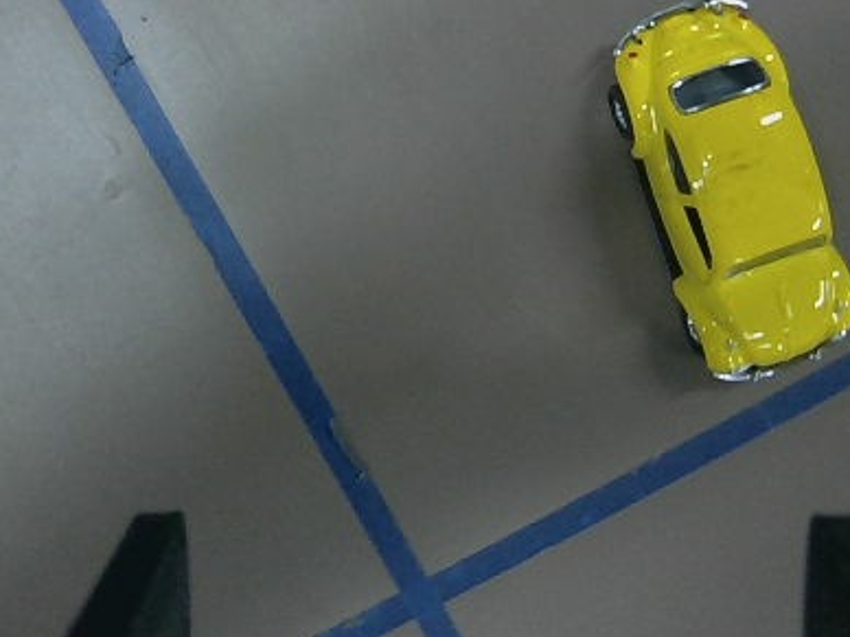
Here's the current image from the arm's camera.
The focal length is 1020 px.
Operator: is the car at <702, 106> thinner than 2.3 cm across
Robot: No.
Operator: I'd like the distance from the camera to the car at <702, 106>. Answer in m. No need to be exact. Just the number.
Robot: 0.27
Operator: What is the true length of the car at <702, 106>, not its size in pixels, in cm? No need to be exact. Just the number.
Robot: 10
